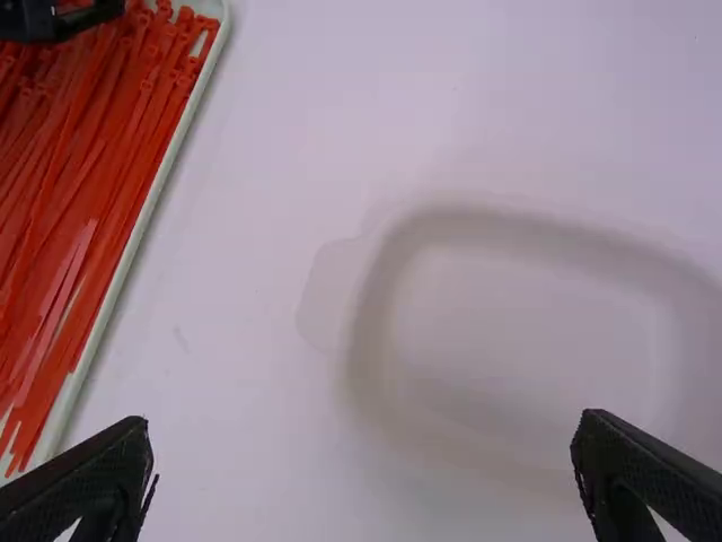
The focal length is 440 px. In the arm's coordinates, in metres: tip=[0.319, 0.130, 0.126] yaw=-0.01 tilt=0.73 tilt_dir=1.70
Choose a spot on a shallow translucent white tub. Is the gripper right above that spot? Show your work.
Shallow translucent white tub: pixel (508, 328)
Going straight down, the gripper lands at: (402, 414)
Gap right in the picture ≈ 0.062 m
Gap up in the picture ≈ 0.047 m
Picture right, in the arm's axes = (cos(yaw), sin(yaw)) = (cos(-0.01), sin(-0.01)) = (1.000, -0.010)
Picture up, in the arm's axes = (-sin(yaw), cos(yaw)) = (0.010, 1.000)
Move = gap right × picture right + gap up × picture up = 0.062 × (1.000, -0.010) + 0.047 × (0.010, 1.000) = (0.062, 0.046) m
New position = tip + move = (0.319, 0.130) + (0.062, 0.046) = (0.381, 0.176) m
Distance to move = √(0.062² + 0.046²) = 0.077 m
Lined up (within 0.02 m)? 0.077 ≥ 0.02, so no
